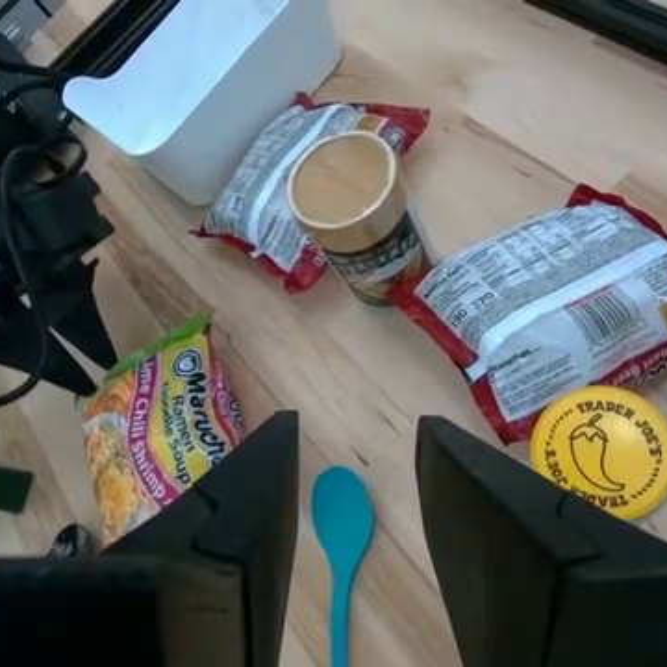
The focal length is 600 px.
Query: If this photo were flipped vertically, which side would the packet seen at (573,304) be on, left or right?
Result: right
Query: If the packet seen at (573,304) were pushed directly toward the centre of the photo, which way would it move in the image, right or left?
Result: left
